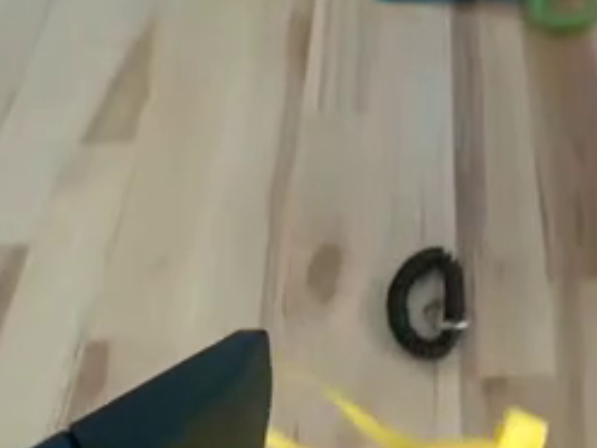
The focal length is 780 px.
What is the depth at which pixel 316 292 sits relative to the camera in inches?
15.16

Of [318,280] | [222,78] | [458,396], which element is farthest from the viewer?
[222,78]

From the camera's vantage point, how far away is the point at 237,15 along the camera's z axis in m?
0.521

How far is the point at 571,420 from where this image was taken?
32.3cm

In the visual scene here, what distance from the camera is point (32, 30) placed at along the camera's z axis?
21.43 inches

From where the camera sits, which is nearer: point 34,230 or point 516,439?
point 516,439

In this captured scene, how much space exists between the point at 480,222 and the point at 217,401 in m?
0.323

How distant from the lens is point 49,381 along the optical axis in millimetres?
382

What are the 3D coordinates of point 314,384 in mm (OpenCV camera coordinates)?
(9, 72, 356)

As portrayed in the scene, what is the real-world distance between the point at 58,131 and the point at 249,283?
0.542 feet

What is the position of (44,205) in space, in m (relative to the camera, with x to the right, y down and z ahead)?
(-0.133, -0.010, 0.449)

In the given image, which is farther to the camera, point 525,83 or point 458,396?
point 525,83

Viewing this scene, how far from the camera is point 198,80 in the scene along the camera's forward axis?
1.607ft

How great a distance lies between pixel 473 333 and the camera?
1.167 ft

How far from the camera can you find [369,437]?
336 mm

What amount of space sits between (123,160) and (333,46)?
0.143 metres

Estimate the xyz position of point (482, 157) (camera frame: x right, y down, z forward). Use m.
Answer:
(0.101, -0.036, 0.417)

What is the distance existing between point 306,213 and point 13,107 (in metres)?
0.204

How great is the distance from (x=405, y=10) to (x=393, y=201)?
155 millimetres

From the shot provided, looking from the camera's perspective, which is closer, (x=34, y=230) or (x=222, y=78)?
(x=34, y=230)

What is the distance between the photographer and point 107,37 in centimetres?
52.8

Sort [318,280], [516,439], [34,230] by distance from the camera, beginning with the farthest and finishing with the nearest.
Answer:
[34,230] → [318,280] → [516,439]
